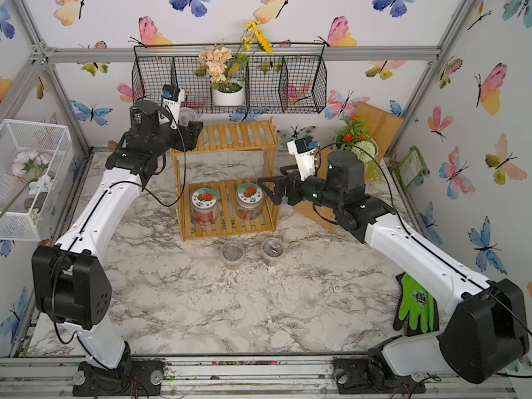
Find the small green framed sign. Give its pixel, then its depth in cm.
(409, 170), 115.1 cm
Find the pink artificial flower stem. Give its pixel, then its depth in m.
(29, 165), 0.759 m
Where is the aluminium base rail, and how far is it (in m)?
(290, 378), 0.762 m
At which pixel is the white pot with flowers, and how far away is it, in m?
(224, 69), 0.844 m
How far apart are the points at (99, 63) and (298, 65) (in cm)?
61.6
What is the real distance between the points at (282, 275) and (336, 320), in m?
0.176
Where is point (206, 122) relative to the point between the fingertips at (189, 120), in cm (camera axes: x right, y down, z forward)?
4.4, 0.7, 0.0
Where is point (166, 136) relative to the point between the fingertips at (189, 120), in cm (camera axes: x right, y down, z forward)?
-3.9, 5.7, -12.0
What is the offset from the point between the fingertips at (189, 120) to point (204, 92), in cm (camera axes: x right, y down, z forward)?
3.1, -10.0, 10.7
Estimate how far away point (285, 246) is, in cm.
97.6
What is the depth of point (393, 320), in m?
0.837
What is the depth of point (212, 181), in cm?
113.8
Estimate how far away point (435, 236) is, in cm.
102.3
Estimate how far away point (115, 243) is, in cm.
98.7
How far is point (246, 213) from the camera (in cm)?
98.8
